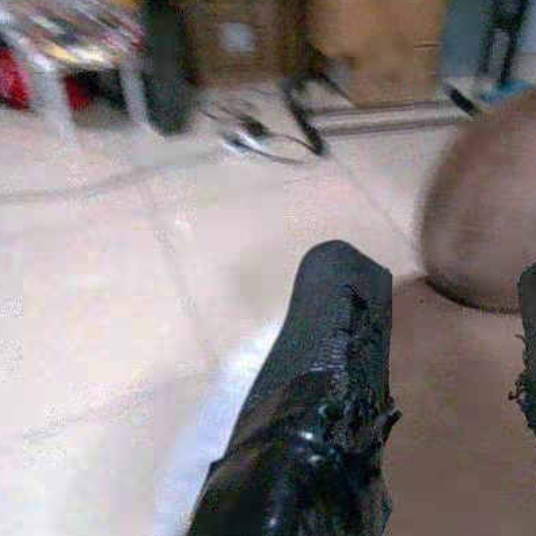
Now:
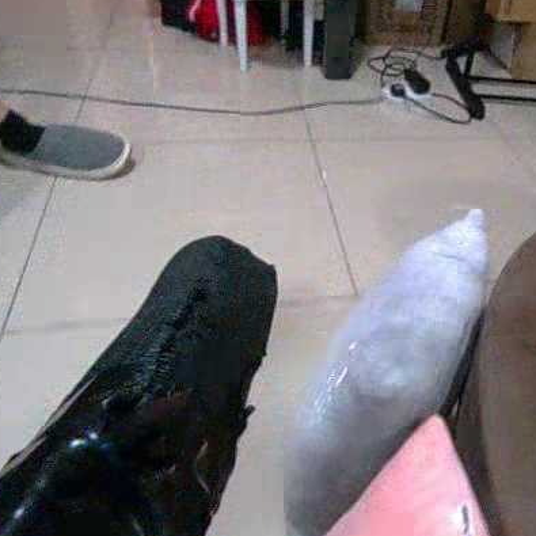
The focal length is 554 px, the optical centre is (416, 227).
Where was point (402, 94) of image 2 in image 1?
[240, 142]
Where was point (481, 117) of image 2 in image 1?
[324, 153]
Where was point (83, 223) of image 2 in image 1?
out of view
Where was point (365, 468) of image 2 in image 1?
out of view
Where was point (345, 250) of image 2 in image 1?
[199, 324]
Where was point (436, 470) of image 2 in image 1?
out of view
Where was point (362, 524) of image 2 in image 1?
out of view
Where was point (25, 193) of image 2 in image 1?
out of view
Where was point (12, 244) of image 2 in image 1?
out of view
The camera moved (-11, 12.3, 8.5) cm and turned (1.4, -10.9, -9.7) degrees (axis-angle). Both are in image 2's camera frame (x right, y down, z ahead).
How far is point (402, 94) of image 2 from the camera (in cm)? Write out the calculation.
Match in image 1: (240, 142)
Lens distortion: small
Without the rotation = (240, 142) rotated by (-1.4, 10.9, 9.7) degrees = (365, 140)
Parallax in y = 140 - 94 = 46 px
Pixels from centre = 140 - 227 = -87 px
Depth = (focal length × move down - pixels from centre × move ahead) / parallax = (554 × 12.3 - (-87) × 8.5) / 46 = (6814.2 - (-739.5)) / 46 = 7553.7 / 46 = 164.2 cm
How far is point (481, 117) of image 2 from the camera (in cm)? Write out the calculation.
Match in image 1: (324, 153)
Lens distortion: small
Without the rotation = (324, 153) rotated by (-1.4, 10.9, 9.7) degrees = (442, 162)
Parallax in y = 162 - 117 = 45 px
Pixels from centre = 162 - 227 = -65 px
Depth = (focal length × move down - pixels from centre × move ahead) / parallax = (554 × 12.3 - (-65) × 8.5) / 45 = (6814.2 - (-552.5)) / 45 = 7366.7 / 45 = 163.7 cm
